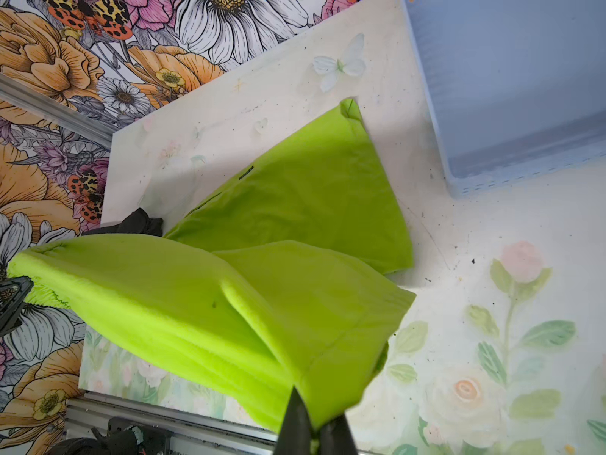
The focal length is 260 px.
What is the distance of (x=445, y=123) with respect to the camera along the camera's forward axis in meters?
0.362

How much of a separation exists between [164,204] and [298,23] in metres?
0.490

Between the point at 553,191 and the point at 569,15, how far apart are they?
8.45 inches

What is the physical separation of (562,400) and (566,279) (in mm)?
122

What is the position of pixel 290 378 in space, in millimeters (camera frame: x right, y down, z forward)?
(-4, 48, 85)

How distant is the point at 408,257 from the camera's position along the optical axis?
34.4cm

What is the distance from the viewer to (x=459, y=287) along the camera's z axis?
31.6 cm

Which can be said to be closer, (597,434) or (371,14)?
(597,434)

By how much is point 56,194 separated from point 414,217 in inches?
36.66

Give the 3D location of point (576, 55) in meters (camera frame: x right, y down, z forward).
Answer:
(0.335, -0.196, 0.304)

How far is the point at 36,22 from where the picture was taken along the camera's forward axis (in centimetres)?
56.2

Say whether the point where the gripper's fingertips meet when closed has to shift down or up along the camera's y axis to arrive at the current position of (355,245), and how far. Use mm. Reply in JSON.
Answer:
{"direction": "up", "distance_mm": 28}

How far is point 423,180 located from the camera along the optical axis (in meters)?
0.364

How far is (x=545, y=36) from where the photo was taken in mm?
325

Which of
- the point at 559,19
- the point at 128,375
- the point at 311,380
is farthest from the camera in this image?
the point at 128,375

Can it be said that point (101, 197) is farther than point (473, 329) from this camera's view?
Yes

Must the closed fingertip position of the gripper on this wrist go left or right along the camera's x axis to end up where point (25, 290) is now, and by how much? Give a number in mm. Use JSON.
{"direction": "left", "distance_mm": 403}

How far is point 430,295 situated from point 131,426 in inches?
24.92

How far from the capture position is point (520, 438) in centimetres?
25.8

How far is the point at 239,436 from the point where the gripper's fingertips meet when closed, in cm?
44.4

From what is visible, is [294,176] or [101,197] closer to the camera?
[294,176]

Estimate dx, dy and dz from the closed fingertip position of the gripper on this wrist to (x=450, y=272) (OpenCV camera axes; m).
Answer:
(0.191, 0.002, 0.232)

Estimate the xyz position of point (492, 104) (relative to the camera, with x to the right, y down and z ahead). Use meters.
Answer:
(0.258, -0.154, 0.339)

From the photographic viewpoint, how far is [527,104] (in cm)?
31.9

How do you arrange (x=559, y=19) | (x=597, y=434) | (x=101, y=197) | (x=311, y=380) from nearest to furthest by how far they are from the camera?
1. (x=311, y=380)
2. (x=597, y=434)
3. (x=559, y=19)
4. (x=101, y=197)

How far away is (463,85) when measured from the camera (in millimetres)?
362

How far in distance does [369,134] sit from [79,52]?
2.246ft
